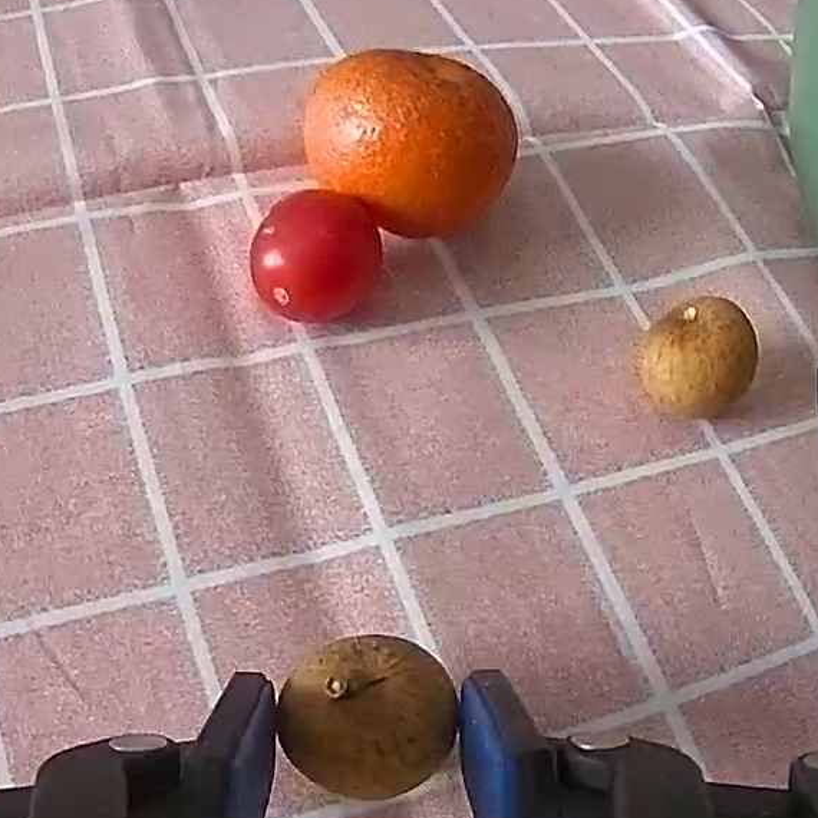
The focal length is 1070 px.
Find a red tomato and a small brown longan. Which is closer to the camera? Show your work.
Red tomato: pixel (317, 254), depth ≈ 21.1 cm
Small brown longan: pixel (368, 742), depth ≈ 14.6 cm
Compare the depths: 14.6 < 21.1
Closer to the camera: small brown longan
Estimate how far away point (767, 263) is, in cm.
25.3
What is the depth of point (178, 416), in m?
0.21
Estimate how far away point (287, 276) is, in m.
0.21
